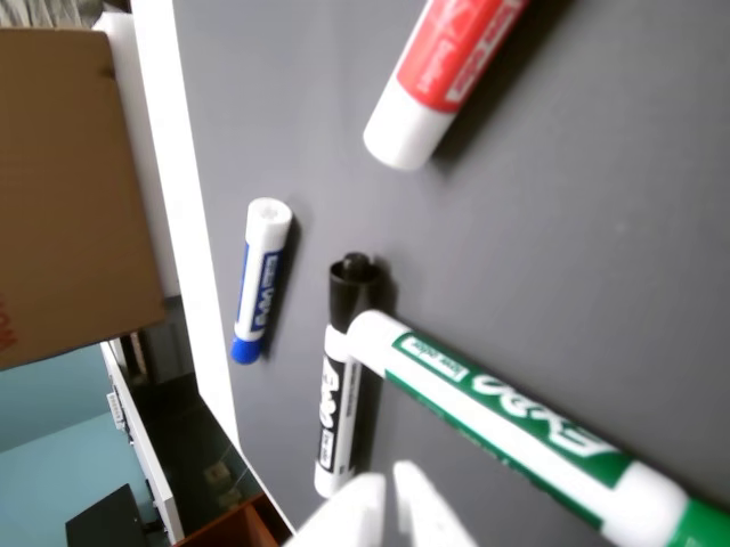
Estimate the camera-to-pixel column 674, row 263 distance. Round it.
6 centimetres
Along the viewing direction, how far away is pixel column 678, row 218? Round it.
6 centimetres
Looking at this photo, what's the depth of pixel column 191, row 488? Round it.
125 centimetres
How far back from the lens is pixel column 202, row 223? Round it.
27 centimetres
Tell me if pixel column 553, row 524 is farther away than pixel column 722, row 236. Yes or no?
yes
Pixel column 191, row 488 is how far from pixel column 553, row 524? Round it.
143 centimetres
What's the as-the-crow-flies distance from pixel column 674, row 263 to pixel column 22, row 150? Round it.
49 centimetres
